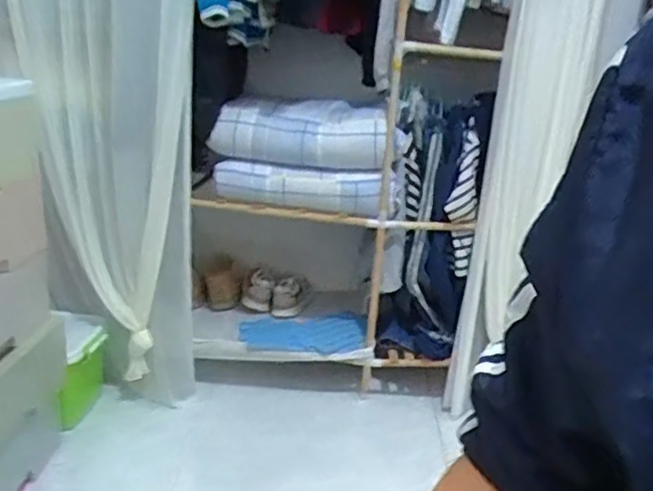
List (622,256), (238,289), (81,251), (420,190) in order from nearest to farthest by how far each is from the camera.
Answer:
(622,256) < (81,251) < (420,190) < (238,289)

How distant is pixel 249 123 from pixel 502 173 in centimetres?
59.1

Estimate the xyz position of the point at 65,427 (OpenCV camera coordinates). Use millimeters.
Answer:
(-574, 401, 1430)

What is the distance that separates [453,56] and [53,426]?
1.261 metres

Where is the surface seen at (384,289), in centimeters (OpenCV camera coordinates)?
(14.4, 11.0, 161.2)

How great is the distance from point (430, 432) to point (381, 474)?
0.195m

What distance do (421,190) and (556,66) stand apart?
0.427 metres

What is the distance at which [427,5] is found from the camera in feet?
4.851

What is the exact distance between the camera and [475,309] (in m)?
1.544

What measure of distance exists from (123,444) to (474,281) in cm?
87.4

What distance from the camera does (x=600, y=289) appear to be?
8.88 inches

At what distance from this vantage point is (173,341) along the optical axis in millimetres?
1659

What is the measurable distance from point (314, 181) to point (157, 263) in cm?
45.7

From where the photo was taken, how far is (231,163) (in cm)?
152.7

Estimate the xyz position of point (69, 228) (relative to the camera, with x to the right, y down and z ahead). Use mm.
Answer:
(-556, -38, 1409)

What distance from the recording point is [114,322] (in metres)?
1.561

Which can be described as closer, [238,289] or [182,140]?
[182,140]

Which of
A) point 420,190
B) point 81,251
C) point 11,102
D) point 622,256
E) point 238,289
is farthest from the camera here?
point 238,289

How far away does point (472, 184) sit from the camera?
1.486m

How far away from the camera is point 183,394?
1653 mm

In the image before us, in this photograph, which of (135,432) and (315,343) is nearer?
(135,432)

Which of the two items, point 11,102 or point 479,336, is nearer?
point 11,102

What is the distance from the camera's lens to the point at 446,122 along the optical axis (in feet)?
5.485
